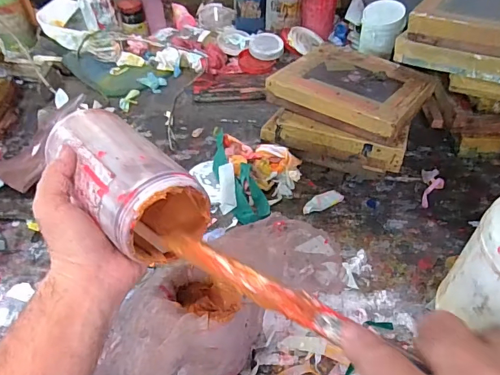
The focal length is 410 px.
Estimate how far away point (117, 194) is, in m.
0.366
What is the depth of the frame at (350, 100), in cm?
80.9
